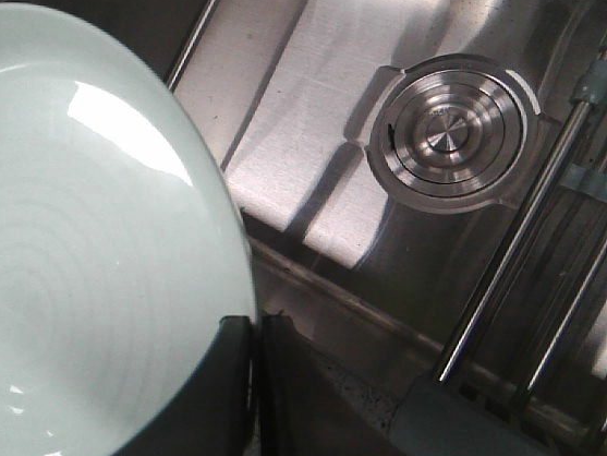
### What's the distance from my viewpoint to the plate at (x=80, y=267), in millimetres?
The estimated depth of the plate at (x=80, y=267) from the camera is 170 millimetres.

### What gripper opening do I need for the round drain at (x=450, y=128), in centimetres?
The real-world width of the round drain at (x=450, y=128) is close to 11.8 centimetres.

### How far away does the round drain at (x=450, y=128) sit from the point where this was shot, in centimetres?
The round drain at (x=450, y=128) lies at roughly 45.7 centimetres from the camera.

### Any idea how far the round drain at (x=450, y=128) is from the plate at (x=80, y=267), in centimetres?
The distance of the round drain at (x=450, y=128) from the plate at (x=80, y=267) is about 37.3 centimetres.

